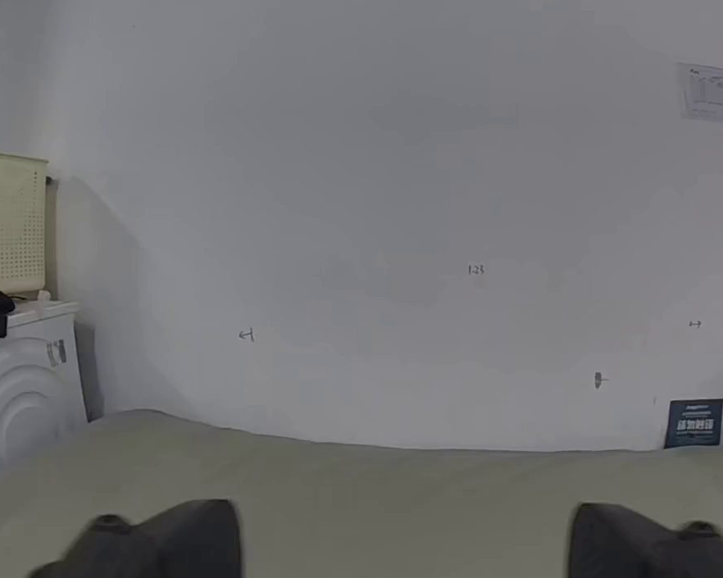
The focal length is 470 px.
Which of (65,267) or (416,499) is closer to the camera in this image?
(416,499)

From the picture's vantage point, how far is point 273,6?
4.002 ft

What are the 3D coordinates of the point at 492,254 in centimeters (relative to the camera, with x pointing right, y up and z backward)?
(32.9, 8.8, -114.4)

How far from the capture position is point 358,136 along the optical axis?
1.20 meters

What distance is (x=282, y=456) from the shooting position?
1107 millimetres

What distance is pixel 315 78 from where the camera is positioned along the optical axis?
1.21m

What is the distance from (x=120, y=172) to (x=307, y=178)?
0.68m

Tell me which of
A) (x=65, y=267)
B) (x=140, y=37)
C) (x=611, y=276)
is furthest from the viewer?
(x=65, y=267)

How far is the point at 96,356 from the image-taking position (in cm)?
148.7

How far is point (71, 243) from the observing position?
1.47 meters

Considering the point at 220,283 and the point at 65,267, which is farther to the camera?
the point at 65,267

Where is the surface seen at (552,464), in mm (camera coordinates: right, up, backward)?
(458, -428, -1012)

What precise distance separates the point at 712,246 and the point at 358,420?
108.8 centimetres

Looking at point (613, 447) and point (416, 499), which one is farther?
point (613, 447)

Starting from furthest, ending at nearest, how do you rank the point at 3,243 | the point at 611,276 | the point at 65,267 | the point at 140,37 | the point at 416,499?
the point at 65,267 → the point at 140,37 → the point at 3,243 → the point at 611,276 → the point at 416,499

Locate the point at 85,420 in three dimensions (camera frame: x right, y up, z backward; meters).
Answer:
(-0.942, -0.433, -1.371)

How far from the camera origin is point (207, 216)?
4.341ft

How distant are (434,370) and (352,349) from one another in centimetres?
22.7

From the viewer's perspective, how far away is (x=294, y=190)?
125.2 centimetres

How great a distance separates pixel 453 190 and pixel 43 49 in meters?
1.72

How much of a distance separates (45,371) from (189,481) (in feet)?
2.15

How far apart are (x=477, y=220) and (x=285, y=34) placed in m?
0.77

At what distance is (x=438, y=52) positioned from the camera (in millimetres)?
1126
